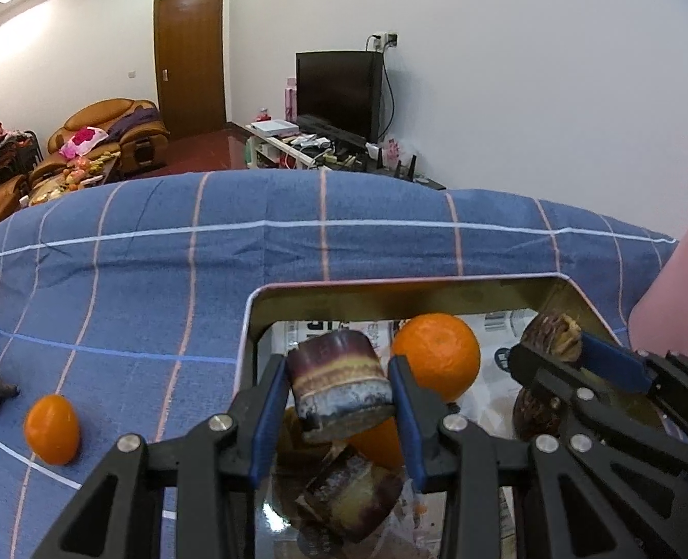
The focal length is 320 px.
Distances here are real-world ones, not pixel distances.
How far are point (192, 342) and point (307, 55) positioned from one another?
188.5cm

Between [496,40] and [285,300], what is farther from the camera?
[496,40]

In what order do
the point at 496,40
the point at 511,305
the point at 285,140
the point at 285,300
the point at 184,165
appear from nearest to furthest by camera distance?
the point at 285,300, the point at 511,305, the point at 496,40, the point at 285,140, the point at 184,165

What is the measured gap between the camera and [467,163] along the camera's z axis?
113.0cm

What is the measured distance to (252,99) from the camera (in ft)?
9.333

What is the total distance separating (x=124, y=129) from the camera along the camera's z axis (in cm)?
231.8

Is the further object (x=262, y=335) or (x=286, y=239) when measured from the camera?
(x=286, y=239)

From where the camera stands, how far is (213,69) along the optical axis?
10.225 feet

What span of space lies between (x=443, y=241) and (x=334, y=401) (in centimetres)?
14.6

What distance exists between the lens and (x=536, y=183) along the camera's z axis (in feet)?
2.977

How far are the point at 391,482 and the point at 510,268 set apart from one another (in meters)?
0.169

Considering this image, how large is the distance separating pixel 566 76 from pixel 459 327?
1054 mm

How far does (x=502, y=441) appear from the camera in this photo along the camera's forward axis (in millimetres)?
72

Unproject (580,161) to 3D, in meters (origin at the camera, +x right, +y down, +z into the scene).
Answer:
(0.749, -0.375, 0.734)

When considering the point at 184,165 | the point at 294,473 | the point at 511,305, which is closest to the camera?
the point at 294,473

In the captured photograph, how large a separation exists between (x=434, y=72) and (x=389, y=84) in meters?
0.282

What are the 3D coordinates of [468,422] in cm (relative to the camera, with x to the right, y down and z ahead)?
(3.5, 4.0, 7.6)

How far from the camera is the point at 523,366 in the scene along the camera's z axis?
11.8cm

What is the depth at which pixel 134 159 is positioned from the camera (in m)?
2.348

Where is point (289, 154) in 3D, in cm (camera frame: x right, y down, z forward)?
(-28.8, -66.8, 157.2)

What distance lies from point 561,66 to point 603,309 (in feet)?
3.121

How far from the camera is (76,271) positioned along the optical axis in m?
0.188

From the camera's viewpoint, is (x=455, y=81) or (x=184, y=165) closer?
(x=455, y=81)
